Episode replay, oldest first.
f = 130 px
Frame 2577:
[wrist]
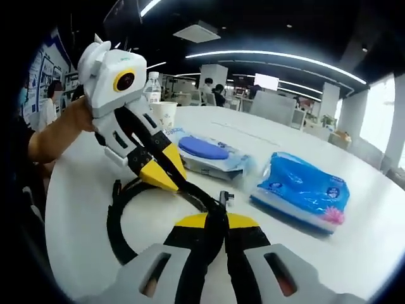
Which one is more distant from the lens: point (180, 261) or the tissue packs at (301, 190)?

The tissue packs at (301, 190).

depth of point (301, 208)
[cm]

12.4 cm.

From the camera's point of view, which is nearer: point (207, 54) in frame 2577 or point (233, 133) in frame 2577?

Point (233, 133) in frame 2577.

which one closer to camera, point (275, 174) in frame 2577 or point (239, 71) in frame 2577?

Point (275, 174) in frame 2577.

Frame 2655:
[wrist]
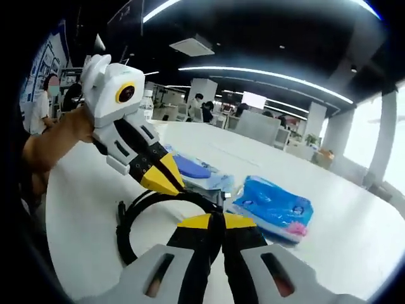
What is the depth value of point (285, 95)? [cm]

447.0 cm.

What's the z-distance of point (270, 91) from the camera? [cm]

457.1 cm.

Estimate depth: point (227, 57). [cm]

330.6 cm.

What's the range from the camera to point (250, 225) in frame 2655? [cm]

8.4 cm.

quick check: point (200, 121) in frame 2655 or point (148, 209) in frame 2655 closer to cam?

Point (148, 209) in frame 2655.

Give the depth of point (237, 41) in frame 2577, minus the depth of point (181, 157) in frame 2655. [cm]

256.1 cm.

